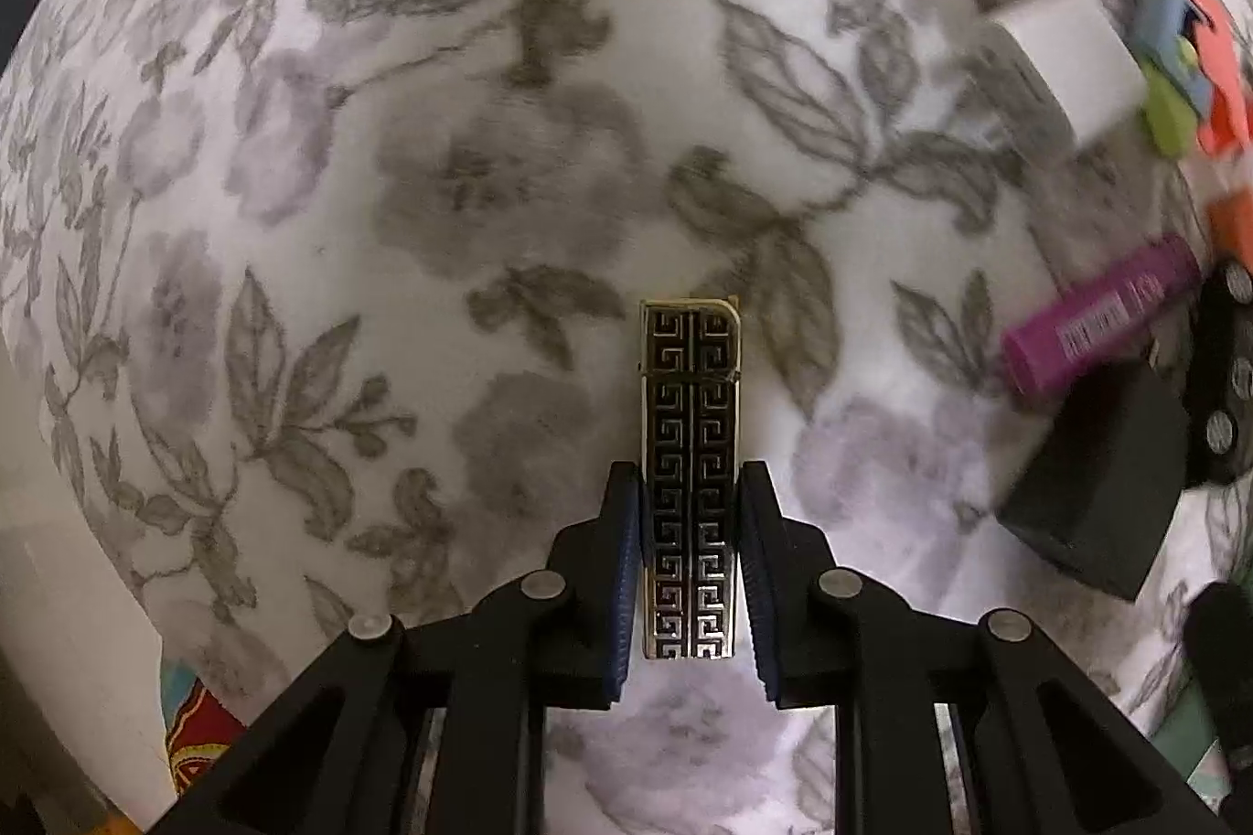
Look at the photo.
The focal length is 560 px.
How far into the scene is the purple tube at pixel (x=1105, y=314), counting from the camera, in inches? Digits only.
4.8
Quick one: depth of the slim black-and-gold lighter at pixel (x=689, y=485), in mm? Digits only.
111
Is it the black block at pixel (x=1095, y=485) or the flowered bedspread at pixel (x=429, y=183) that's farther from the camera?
flowered bedspread
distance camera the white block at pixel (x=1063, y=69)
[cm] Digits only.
11.1
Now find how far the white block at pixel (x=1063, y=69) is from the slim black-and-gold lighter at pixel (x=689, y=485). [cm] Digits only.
14.1
